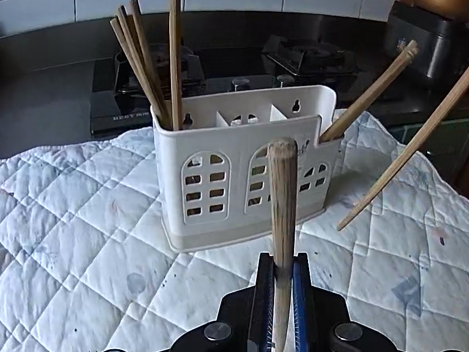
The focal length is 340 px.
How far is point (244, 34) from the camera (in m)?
1.020
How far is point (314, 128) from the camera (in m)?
0.324
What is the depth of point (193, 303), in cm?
29.3
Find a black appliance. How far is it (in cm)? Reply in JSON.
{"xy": [443, 40], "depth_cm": 84.4}
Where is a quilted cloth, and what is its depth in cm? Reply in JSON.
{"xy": [59, 267], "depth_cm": 29.1}
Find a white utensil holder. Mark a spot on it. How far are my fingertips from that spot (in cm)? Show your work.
Where the fingertips would meet: pixel (283, 266), depth ≈ 13.1 cm
White utensil holder: pixel (214, 164), depth ≈ 29.5 cm
Forward = object depth - fingertip depth = 29.5 - 13.1 = 16.4 cm
Right of the fingertips ≈ -6.1 cm
Down from the fingertips ≈ -4.6 cm
Total distance = √(forward² + right² + down²) = √(16.4² + (-6.1)² + (-4.6)²) = 18.1 cm
